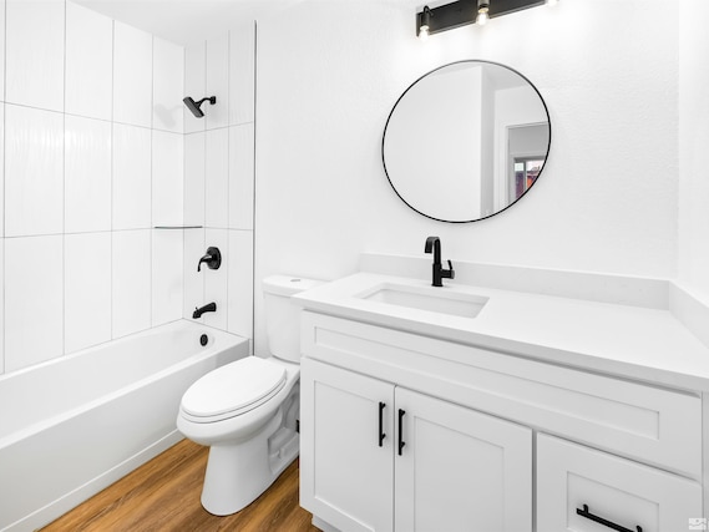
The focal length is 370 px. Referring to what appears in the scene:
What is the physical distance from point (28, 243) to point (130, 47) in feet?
4.10

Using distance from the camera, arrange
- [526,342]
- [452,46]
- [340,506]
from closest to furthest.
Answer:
1. [526,342]
2. [340,506]
3. [452,46]

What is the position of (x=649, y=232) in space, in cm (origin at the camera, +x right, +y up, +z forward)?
(95, 11, 122)

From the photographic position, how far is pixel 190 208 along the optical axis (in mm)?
2419

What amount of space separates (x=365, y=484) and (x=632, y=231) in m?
1.20

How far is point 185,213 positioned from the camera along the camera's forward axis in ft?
8.06

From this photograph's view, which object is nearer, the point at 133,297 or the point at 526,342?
the point at 526,342

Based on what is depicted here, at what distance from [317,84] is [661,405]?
180cm

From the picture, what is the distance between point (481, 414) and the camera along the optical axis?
3.25ft

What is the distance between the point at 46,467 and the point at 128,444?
0.32 metres

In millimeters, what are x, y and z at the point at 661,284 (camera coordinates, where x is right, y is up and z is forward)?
(964, -59, 1200)

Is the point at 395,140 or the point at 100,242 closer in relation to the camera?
the point at 395,140

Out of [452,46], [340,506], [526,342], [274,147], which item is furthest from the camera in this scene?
[274,147]

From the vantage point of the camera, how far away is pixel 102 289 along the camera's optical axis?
81.4 inches

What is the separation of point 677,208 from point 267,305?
163cm

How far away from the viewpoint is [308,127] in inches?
74.4

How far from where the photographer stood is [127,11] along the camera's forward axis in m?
1.94

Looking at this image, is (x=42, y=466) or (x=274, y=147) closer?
(x=42, y=466)

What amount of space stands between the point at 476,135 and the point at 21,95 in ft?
6.85

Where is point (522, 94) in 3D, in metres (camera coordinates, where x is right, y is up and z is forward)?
(0.62, 0.63, 1.38)

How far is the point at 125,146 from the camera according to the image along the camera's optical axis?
2112 mm

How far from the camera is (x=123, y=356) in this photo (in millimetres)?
2127

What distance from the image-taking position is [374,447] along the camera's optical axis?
3.85ft
